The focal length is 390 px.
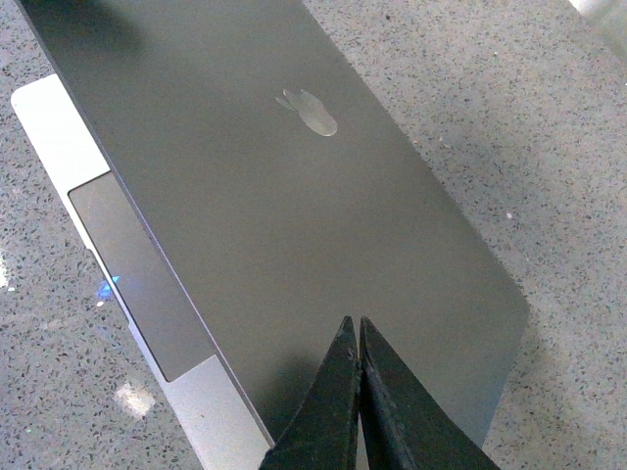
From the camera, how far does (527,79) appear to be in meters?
0.312

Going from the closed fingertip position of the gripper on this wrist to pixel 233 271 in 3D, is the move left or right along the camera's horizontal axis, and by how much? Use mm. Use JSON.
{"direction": "left", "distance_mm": 30}

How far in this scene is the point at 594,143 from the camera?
0.989 feet

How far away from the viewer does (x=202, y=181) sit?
120mm

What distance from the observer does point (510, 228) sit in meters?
0.275

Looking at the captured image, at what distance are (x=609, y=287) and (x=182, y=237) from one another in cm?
29.4

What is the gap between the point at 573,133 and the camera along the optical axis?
30.2 cm

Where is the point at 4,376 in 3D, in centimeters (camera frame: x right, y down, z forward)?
(-17.4, 7.7, 21.7)

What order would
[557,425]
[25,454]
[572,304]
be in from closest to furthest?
1. [25,454]
2. [557,425]
3. [572,304]

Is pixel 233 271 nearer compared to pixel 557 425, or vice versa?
pixel 233 271

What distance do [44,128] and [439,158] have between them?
269 millimetres

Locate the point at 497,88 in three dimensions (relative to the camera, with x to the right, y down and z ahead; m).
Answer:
(0.145, -0.120, 0.307)

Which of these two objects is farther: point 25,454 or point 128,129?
point 25,454

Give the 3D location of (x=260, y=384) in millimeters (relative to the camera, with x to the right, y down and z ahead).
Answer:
(-14, 36, 98)

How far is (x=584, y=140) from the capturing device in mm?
301

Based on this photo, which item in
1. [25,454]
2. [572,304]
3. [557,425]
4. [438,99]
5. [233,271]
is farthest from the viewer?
[438,99]

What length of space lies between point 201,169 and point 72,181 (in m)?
0.169

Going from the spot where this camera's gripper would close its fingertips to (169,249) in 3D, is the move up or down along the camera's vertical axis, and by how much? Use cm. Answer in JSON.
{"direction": "up", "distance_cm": 2.0}

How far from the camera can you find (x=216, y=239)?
0.367ft

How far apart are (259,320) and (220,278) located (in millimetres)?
15

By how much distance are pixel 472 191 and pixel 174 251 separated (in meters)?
0.236

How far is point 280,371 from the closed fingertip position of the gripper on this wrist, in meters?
0.021

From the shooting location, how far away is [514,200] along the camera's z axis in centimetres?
28.1

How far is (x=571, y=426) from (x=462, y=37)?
0.296 metres

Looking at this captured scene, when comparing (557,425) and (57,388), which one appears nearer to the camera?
(57,388)

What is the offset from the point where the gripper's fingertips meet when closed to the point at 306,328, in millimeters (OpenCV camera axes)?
(-10, 4, 14)

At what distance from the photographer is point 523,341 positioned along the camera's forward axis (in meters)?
0.253
